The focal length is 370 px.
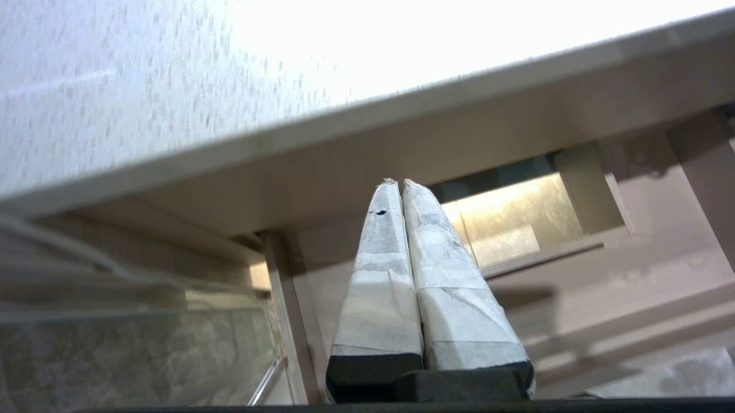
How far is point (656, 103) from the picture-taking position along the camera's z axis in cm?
51.5

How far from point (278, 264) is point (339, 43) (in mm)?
488

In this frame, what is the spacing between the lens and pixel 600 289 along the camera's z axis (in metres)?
0.790

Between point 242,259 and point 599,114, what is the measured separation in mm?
669

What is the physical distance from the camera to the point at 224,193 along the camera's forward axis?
0.393 metres

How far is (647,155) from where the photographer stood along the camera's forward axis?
2.802 ft

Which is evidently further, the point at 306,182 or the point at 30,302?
the point at 306,182

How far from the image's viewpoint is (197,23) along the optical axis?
0.945 feet

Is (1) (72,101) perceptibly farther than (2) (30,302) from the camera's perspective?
No

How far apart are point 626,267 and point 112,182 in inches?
36.69

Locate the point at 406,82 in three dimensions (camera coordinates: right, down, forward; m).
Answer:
(0.029, -0.097, 0.273)

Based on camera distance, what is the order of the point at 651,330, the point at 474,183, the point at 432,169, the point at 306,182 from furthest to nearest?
1. the point at 474,183
2. the point at 651,330
3. the point at 432,169
4. the point at 306,182

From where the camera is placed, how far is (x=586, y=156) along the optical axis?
2.476 feet

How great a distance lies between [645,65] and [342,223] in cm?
58.0

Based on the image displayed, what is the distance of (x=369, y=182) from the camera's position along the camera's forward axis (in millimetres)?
505

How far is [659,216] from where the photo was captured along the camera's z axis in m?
0.824

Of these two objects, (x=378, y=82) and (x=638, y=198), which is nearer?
(x=378, y=82)

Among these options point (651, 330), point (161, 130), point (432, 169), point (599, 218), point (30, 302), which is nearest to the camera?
point (161, 130)

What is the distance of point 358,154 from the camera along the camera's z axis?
1.276ft

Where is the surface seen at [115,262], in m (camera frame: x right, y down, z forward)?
(-0.262, 0.051, 0.383)

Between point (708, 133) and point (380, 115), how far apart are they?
0.854 meters

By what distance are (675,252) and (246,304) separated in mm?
958

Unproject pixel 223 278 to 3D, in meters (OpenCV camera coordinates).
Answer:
(-0.260, 0.118, 0.670)
